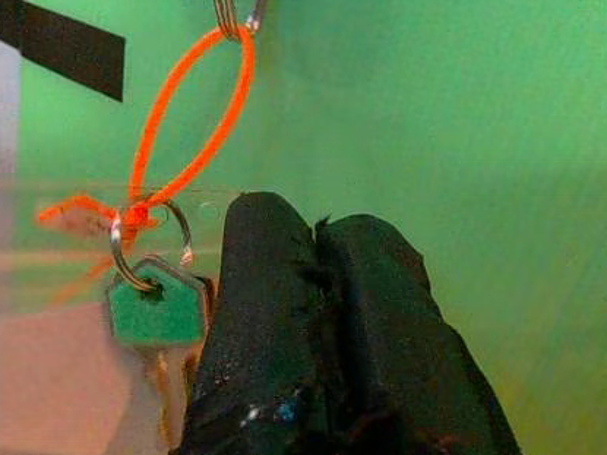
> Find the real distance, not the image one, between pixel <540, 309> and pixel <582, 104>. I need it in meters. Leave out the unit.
0.035
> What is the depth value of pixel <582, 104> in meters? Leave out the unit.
0.093
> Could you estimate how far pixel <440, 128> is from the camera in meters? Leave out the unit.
0.107
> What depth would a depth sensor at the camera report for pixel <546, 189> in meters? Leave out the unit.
0.099
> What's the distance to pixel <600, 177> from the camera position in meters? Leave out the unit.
0.095
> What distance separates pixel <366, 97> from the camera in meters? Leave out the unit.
0.113
